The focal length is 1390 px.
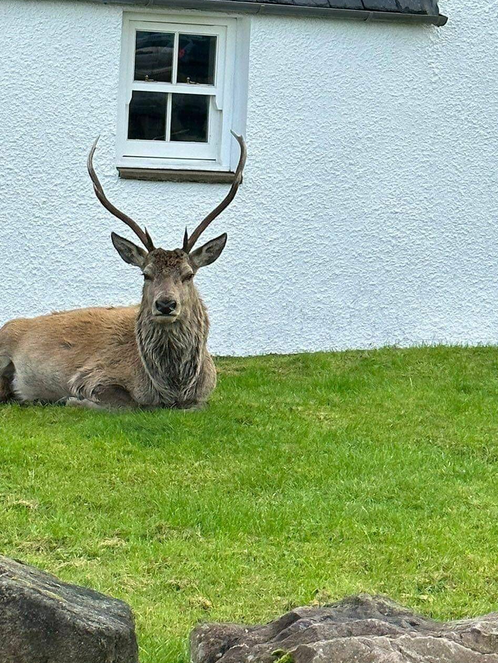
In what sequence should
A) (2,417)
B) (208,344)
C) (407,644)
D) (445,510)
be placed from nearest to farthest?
(407,644) → (445,510) → (2,417) → (208,344)

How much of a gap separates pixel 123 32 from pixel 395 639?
9.71m

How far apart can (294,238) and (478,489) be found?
511 cm

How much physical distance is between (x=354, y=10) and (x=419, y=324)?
10.0 ft

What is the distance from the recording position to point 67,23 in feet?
41.4

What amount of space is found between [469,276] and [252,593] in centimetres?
757

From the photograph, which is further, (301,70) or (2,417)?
(301,70)

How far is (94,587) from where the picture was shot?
22.3 feet

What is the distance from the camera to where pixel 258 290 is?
43.3 feet

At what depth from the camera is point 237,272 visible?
13.1 meters

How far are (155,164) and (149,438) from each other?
4.19 meters

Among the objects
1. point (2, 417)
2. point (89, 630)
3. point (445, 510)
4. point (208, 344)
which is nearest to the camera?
point (89, 630)

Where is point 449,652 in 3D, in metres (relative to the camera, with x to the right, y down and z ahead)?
(0.63, 1.00, 4.33)

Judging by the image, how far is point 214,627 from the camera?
4.82 m

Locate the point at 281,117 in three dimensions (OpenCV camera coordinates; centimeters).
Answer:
(31, -202, 1318)

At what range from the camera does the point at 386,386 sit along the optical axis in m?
11.4

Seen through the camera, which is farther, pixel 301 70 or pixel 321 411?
pixel 301 70

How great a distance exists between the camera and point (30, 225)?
12.6 metres

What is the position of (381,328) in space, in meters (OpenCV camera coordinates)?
(1.28, -0.03, 13.49)

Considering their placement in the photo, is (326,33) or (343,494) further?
(326,33)

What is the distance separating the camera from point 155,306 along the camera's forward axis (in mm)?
10607

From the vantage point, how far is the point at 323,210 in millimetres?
13296

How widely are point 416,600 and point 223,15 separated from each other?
8.02 m
